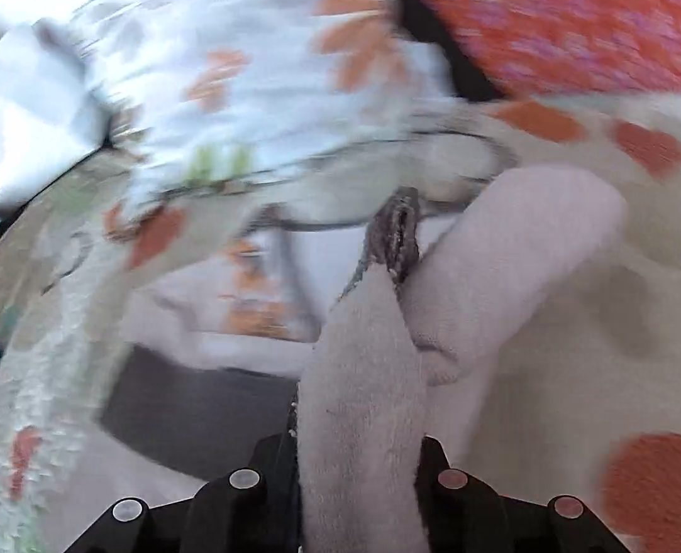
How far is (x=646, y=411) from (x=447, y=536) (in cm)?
18.3

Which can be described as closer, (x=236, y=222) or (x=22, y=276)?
(x=236, y=222)

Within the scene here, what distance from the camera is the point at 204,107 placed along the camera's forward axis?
1.247 feet

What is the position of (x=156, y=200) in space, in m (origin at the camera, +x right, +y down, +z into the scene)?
(-0.236, -0.100, 0.452)

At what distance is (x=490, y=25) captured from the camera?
35.4 cm

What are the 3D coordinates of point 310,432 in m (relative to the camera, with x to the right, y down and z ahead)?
(-0.007, 0.037, 0.087)

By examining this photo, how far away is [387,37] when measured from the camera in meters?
0.331

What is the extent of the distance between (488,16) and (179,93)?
0.364 metres

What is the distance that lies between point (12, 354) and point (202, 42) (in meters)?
0.470

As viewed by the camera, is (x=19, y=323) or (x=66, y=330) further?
(x=19, y=323)

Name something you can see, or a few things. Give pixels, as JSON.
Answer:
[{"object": "small garment", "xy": [367, 374]}]

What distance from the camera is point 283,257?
326 mm

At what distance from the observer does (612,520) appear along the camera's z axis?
0.131m

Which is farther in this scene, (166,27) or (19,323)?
(19,323)

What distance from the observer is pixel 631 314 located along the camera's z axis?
0.197 meters

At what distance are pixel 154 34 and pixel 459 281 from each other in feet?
1.487

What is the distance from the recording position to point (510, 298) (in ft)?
0.495

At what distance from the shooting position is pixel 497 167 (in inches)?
12.23
